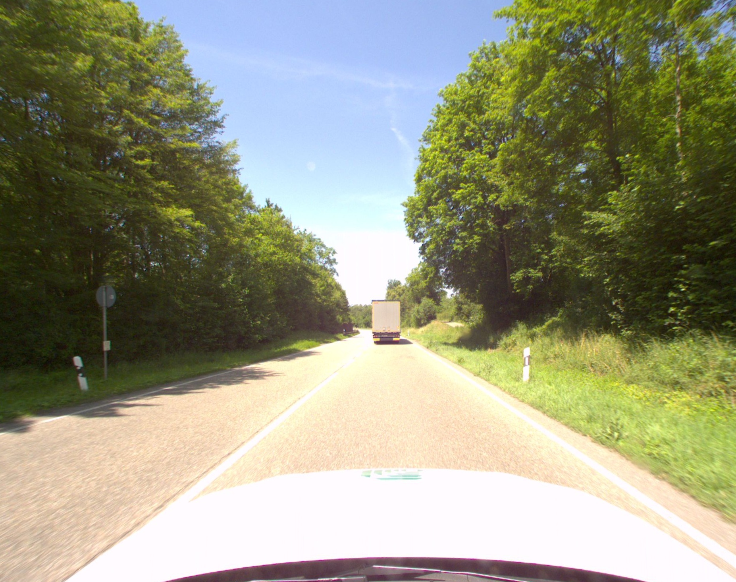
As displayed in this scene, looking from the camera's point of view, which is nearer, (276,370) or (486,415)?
(486,415)

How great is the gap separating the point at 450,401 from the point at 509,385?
6.30 feet

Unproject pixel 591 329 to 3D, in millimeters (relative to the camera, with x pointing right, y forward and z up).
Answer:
(8293, 13782, -1420)

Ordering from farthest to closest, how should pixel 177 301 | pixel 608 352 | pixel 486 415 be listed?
pixel 177 301 → pixel 608 352 → pixel 486 415

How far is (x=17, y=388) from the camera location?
33.0 ft

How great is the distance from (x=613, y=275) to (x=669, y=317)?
233cm

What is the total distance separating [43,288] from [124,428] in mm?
11324

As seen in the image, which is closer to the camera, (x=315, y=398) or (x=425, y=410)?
(x=425, y=410)

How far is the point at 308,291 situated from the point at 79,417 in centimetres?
3857

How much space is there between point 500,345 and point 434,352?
4.01 m

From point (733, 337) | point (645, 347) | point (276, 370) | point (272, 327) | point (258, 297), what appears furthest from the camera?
point (272, 327)

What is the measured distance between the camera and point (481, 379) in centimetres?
1070

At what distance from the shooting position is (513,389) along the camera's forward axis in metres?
8.29

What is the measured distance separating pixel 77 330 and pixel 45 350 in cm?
198

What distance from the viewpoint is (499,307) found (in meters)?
23.8

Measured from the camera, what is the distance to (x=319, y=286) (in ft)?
174

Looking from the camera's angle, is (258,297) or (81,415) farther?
(258,297)

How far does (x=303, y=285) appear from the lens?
149 feet

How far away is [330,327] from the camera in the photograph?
64390 millimetres

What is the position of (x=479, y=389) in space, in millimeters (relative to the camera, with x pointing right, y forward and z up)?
(2750, 9149, -2372)

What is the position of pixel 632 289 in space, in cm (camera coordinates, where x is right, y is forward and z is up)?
(762, 1073, 4)

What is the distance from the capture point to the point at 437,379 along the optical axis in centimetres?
1091

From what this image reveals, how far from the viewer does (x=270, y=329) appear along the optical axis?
110 ft
